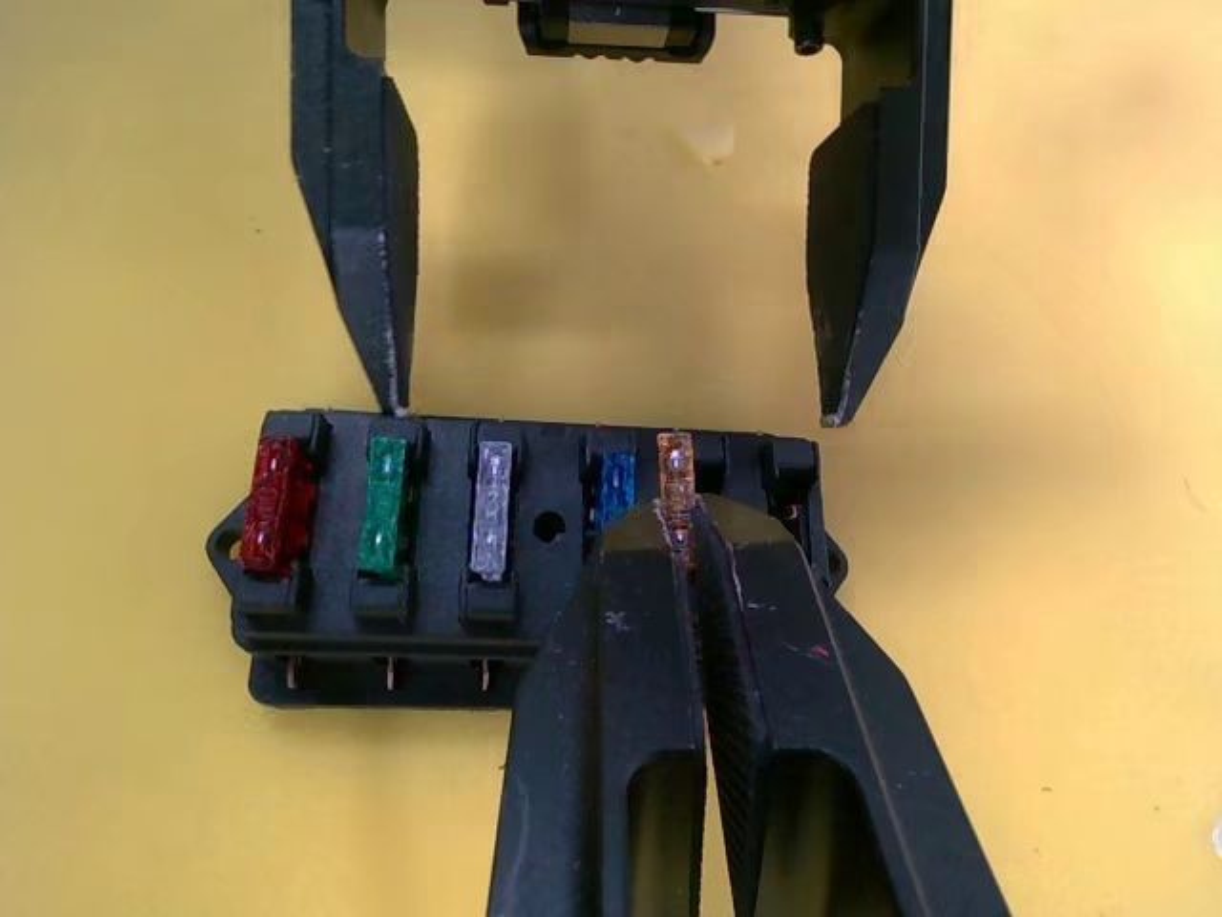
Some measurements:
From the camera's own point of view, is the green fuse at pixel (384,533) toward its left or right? left
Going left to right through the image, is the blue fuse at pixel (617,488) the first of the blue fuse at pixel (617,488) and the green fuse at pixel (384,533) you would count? no
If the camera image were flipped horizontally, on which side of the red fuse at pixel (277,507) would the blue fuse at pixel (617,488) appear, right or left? left
